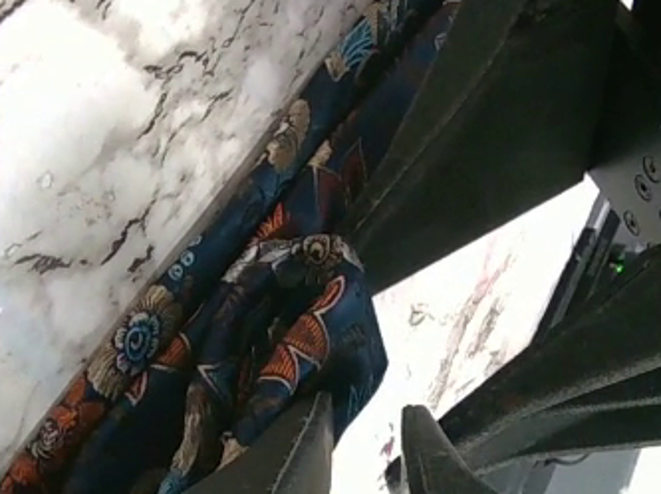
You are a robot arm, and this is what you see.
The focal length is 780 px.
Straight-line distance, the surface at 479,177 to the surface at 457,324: 136 millimetres.
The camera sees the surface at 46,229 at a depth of 126 millimetres.
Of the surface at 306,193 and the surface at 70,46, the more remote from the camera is the surface at 306,193.
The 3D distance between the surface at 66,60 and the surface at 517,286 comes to 265 millimetres.
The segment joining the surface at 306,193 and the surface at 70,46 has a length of 62 millimetres.
